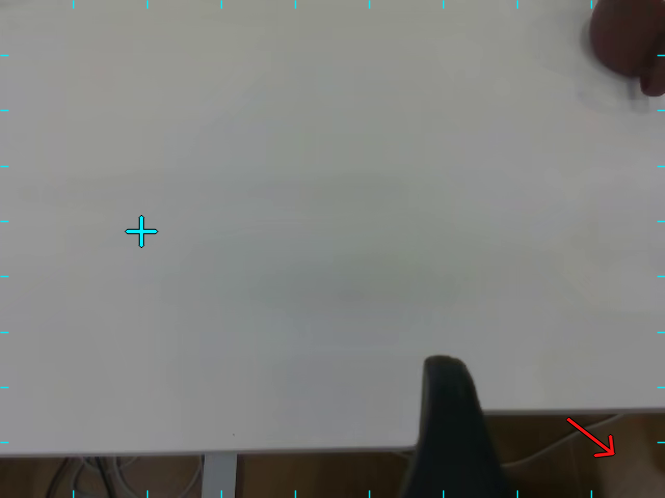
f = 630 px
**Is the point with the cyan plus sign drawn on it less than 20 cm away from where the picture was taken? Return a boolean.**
False

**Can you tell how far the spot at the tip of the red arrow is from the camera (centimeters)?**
124.5 cm.

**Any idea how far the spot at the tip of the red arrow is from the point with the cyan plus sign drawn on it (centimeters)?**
107.9 cm.

